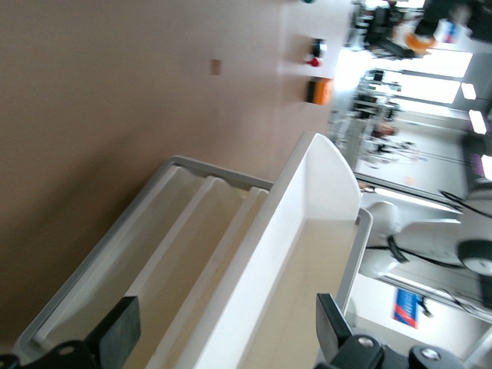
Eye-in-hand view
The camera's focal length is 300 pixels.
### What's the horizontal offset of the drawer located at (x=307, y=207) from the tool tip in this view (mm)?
right 76 millimeters

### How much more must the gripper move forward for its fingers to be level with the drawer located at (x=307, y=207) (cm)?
approx. 17.1 centimeters

